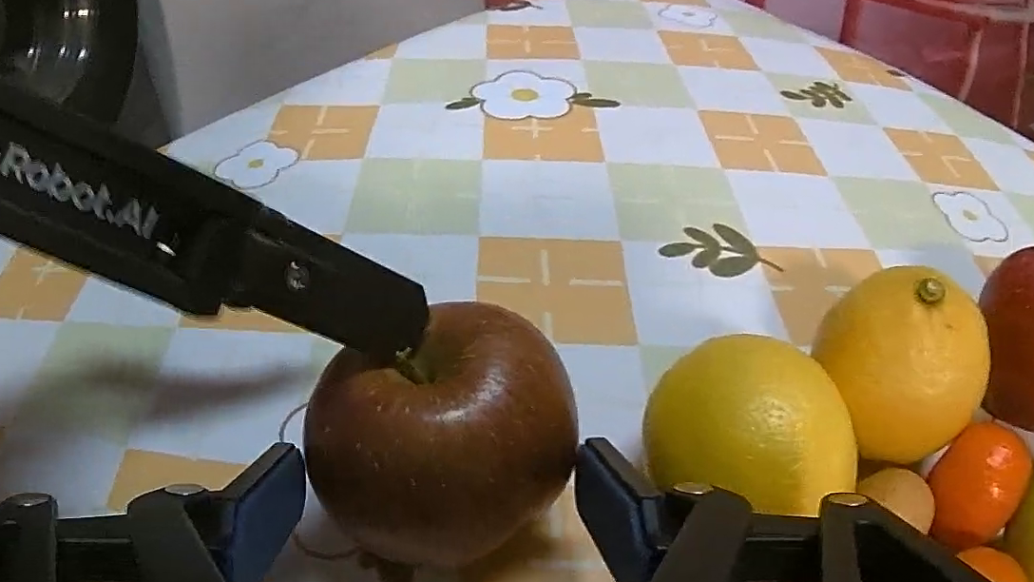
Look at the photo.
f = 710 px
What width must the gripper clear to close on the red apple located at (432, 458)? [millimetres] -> 55 millimeters
